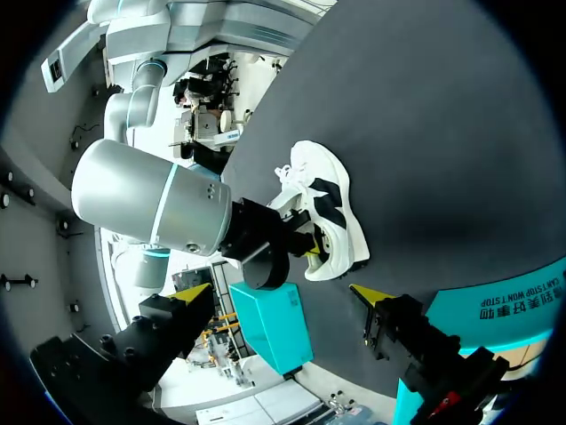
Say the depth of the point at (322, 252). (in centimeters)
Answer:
34 cm
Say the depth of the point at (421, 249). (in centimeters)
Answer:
23 cm
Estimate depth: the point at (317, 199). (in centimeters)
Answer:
32 cm
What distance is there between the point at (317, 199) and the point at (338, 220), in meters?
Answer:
0.05 m
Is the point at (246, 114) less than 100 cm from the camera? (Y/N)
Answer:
N
